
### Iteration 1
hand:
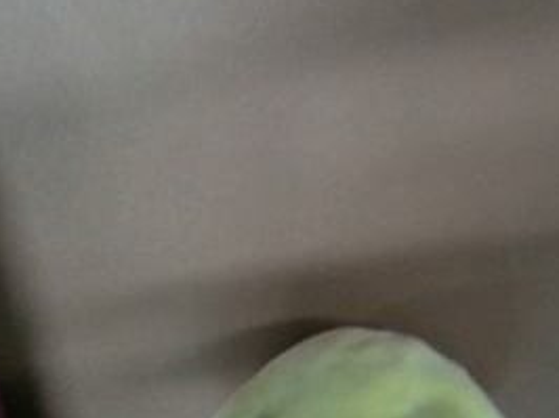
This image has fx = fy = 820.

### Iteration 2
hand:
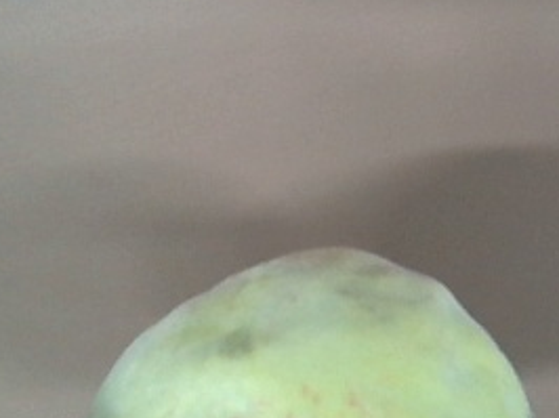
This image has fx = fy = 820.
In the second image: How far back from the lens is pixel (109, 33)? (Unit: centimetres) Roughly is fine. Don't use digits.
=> Twenty-one centimetres.
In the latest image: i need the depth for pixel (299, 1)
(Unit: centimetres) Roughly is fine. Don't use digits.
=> Twenty centimetres.
